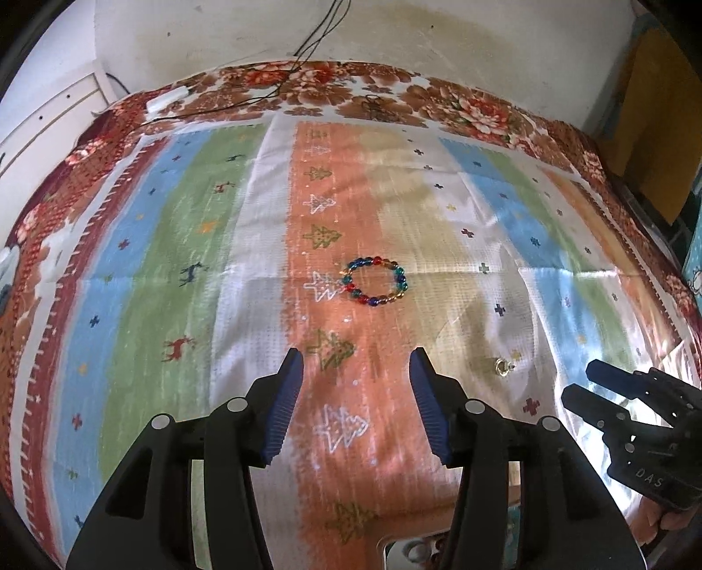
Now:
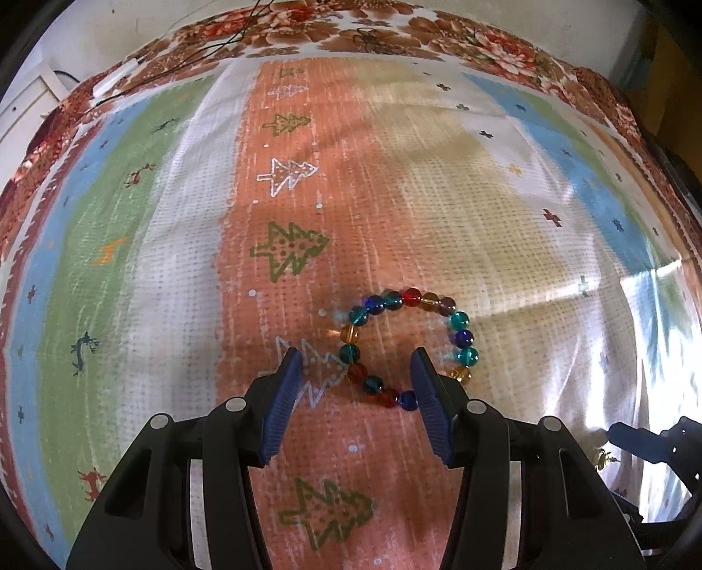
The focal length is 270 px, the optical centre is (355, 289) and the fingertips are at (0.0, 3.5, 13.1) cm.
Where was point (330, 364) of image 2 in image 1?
[338, 284]
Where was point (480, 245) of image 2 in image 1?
[416, 243]
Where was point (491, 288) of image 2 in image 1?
[418, 261]
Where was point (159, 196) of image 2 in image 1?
[241, 203]
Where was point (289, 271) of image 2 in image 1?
[321, 246]
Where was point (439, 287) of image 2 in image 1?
[391, 258]
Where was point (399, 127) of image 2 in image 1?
[383, 181]
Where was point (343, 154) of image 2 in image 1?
[349, 196]
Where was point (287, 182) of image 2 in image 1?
[319, 207]
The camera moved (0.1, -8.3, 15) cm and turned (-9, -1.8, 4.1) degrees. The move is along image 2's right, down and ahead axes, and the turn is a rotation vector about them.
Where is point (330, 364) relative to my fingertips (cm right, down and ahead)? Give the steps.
In image 1: (338, 284)
Lens distortion: small
Without the rotation = (338, 284) rotated by (9, 1.8, -4.1) degrees = (344, 242)
Shift in y = 242 - 364 = -122 px
Pixels from centre = 242 - 289 = -47 px
Depth = (focal length · move down - pixels from centre · move ahead) / shift = (270 · (-8.3) - (-47) · 15) / (-122) = (-2241 - (-705)) / (-122) = -1536 / (-122) = 12.6 cm
Right of the camera = (x - centre x) · depth / focal length = (330 - 355) · 12.6 / 270 = -1.2 cm
Down from the camera = (y - centre y) · depth / focal length = (364 - 289) · 12.6 / 270 = 3.5 cm
Offset = (right, down, depth) - fingertips = (-1.2, 3.5, 12.6) - (0.0, 3.5, 13.1) = (-1.2, 0.0, -0.5) cm
Would the fingertips close on that exact spot? yes
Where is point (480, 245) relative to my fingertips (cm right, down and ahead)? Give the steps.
In image 1: (416, 243)
Lens distortion: too large to triangulate
Depth ≈ 15.2 cm
Right of the camera ≈ 7.7 cm
Down from the camera ≈ -2.7 cm
Offset = (right, down, depth) - fingertips = (7.7, -2.7, 15.2) - (0.0, 3.5, 13.1) = (7.7, -6.2, 2.1) cm
Would the fingertips close on that exact spot? no
